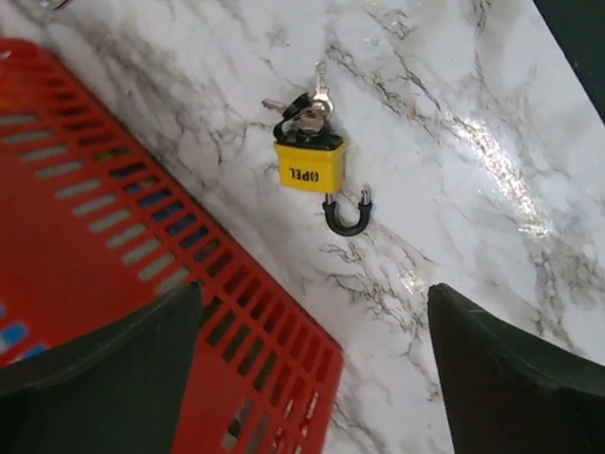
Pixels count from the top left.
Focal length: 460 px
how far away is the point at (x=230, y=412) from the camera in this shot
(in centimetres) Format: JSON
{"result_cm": 28.6}

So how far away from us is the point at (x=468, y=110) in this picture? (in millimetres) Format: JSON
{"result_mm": 291}

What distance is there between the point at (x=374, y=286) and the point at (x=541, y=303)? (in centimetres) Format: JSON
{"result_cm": 12.7}

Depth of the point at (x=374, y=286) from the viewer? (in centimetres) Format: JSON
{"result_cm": 37.4}

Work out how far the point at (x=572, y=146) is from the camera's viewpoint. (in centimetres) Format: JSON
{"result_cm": 27.6}

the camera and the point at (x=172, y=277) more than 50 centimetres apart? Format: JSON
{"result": false}

